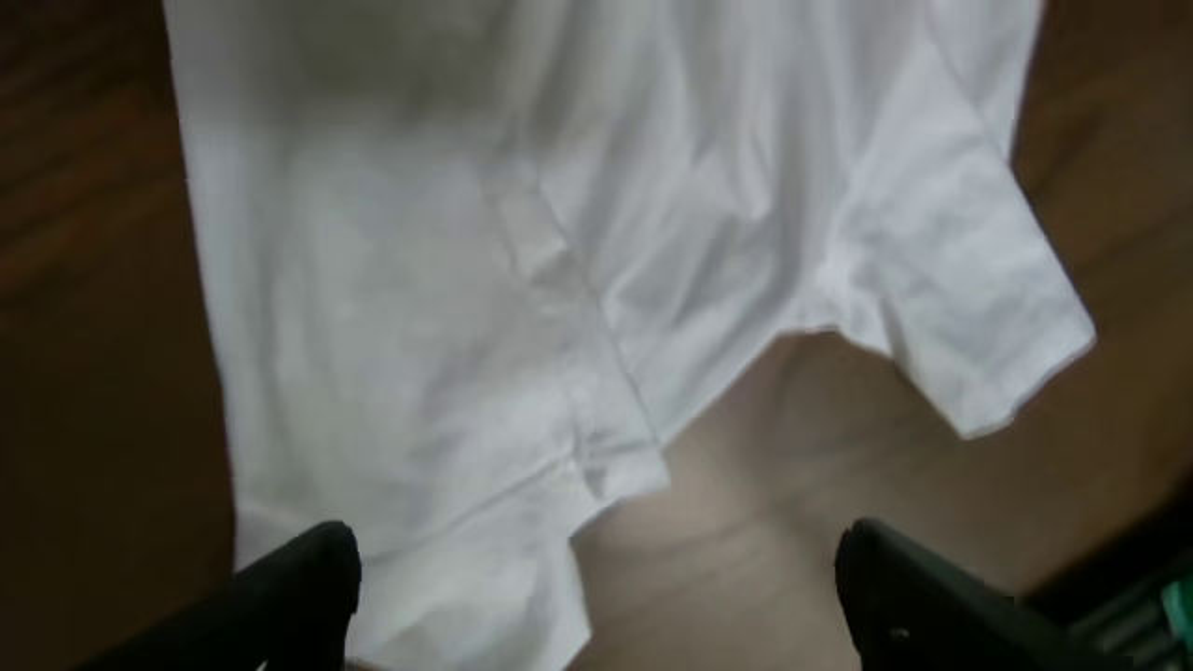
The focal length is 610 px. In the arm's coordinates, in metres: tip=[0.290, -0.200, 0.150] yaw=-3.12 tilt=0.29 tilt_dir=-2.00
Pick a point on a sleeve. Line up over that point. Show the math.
Sleeve: pixel (970, 280)
Where the gripper would land: (549, 342)
Error right in the image: about 0.186 m
Error up in the image: about 0.026 m
Image right, in the arm's axes = (cos(yaw), sin(yaw)) = (cos(-3.12), sin(-3.12)) = (-1.000, -0.022)
Image up, in the arm's axes = (-sin(yaw), cos(yaw)) = (0.022, -1.000)
Move = error right * image right + error up * image up = 0.186 * (-1.000, -0.022) + 0.026 * (0.022, -1.000) = (-0.185, -0.030) m
New position = tip + move = (0.290, -0.200) + (-0.185, -0.030) = (0.105, -0.230) m
Distance to move = sqrt((-0.185)^2 + (-0.030)^2) = 0.187 m
Lined up to begin with (within 0.02 m)? 0.187 >= 0.02, so no
